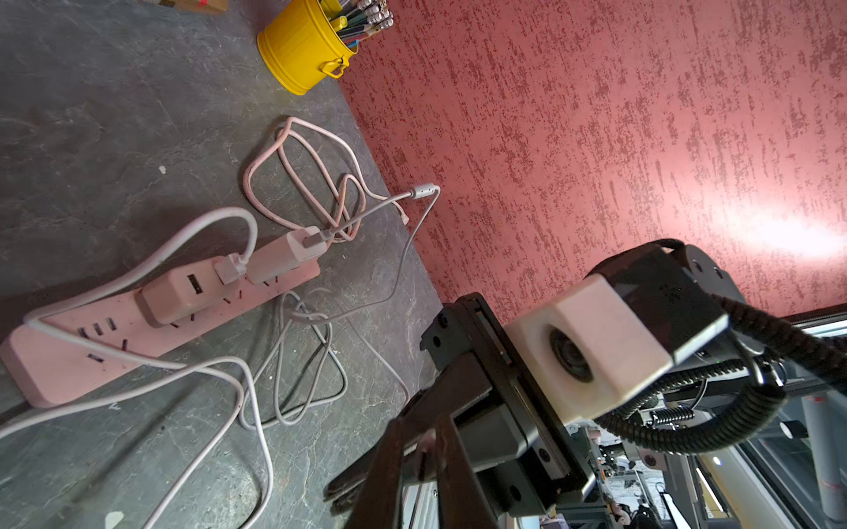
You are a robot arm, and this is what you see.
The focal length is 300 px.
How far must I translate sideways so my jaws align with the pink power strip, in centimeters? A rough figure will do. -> 19 to the left
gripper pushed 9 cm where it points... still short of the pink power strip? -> no
